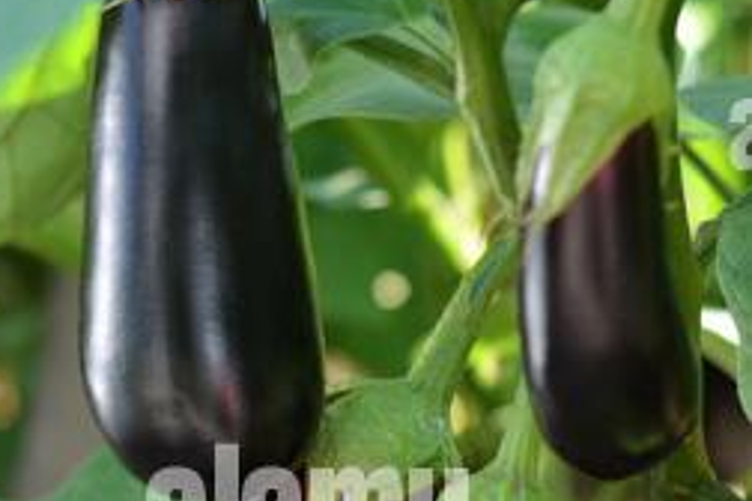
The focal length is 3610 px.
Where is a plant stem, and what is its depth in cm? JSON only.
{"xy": [461, 323], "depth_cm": 105.7}
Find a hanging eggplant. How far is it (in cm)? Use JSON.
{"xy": [607, 320], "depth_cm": 89.7}
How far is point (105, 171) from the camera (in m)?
0.980
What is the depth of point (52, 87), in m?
1.250
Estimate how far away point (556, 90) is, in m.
0.908
